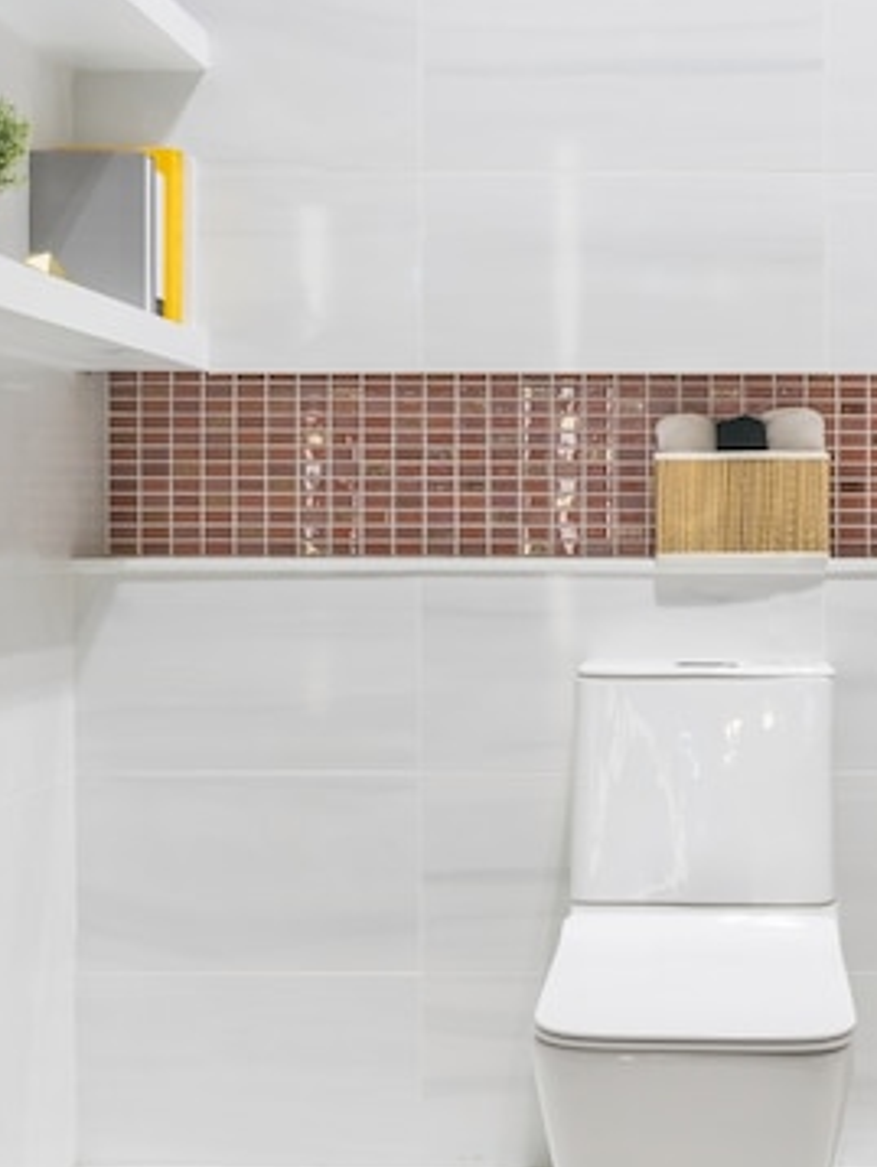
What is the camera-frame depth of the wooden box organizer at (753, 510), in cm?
244.7
